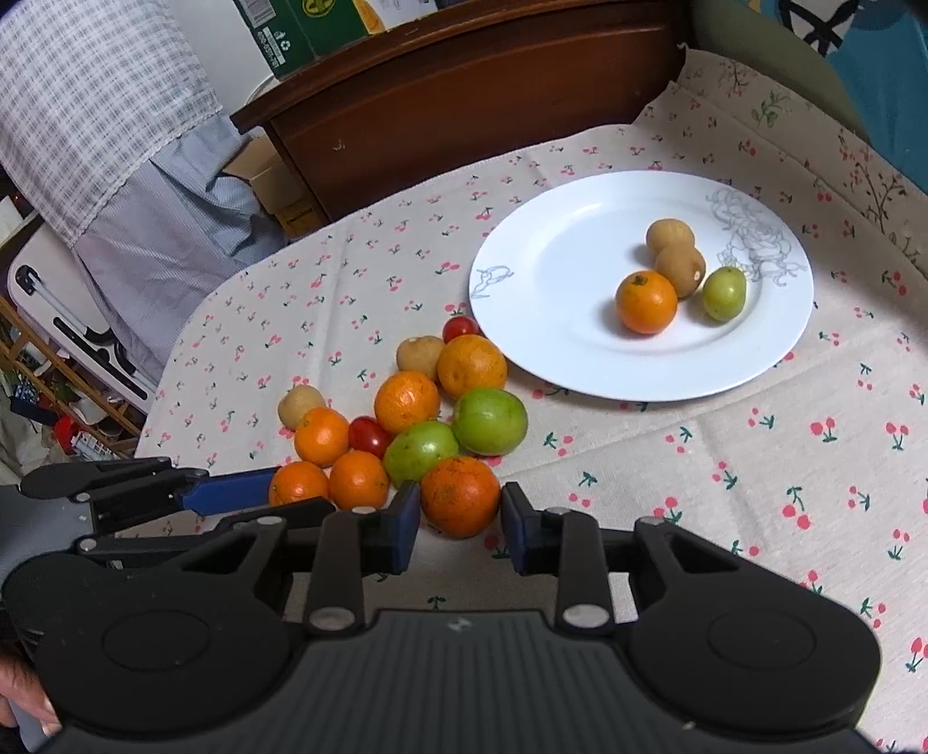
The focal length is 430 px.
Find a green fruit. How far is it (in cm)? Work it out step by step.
Position in the image: (420, 450)
Edge pixels: (385, 470), (453, 433)
Size in the image = √((453 − 385)² + (470 − 433)²) = 77 px
True size ≈ 3.5 cm
Distance from the camera = focal length × true size ÷ size in the image = 430 × 3.5 ÷ 77 = 19.5 cm
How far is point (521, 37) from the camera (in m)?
0.298
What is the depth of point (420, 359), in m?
0.220
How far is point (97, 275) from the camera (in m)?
0.516
